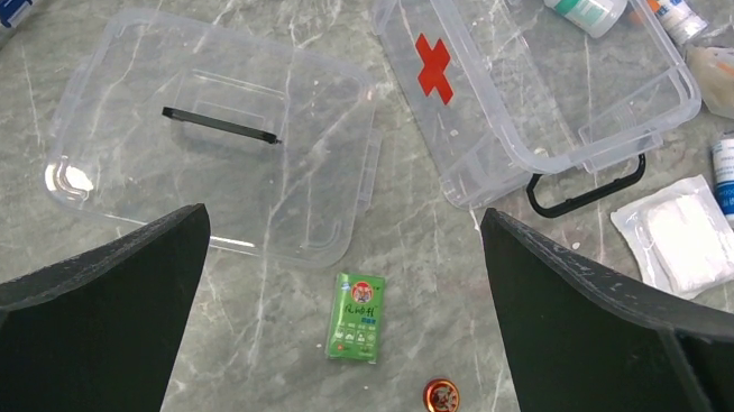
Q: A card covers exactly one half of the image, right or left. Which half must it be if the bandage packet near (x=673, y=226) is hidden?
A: right
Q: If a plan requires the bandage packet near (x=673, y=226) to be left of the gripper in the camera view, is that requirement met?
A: no
